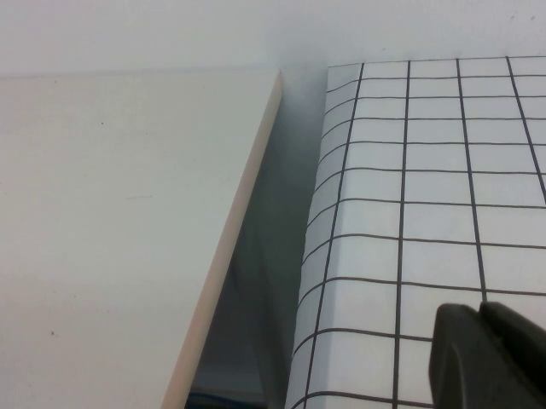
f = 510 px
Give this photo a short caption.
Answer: Plain and grid-patterned surfaces separated by a gap
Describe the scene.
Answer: A plain, pale flat surface with a beige edge fills the left side. Across a grey gap on the right is a white surface covered in a grid of black lines. Dark, tapered shapes that look like part of the gripper poke in at the bottom right.
How much distance separates the camera from the spot at pixel x=258, y=123? In m, please. Use a full sentence.
Answer: Seen from the camera, the spot at pixel x=258, y=123 lies at a depth of 0.566 m.
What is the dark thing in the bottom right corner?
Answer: It looks like part of the gripper, probably its fingers or jaws.
